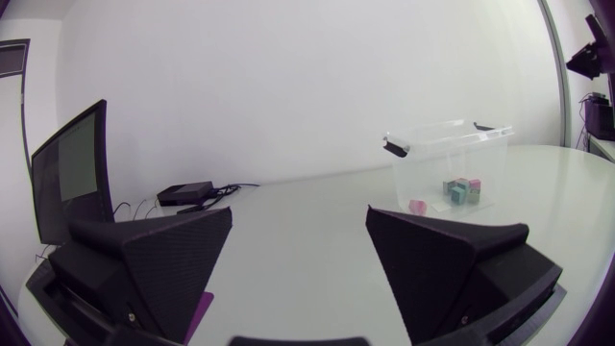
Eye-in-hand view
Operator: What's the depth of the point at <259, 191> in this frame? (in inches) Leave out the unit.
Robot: 30.8
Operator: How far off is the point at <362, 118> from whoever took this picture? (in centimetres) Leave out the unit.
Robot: 74.9
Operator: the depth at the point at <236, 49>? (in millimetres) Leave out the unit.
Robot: 746
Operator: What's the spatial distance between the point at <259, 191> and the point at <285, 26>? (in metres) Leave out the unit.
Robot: 0.622
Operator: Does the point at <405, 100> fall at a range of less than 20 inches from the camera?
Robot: no
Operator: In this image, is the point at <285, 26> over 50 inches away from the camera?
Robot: no
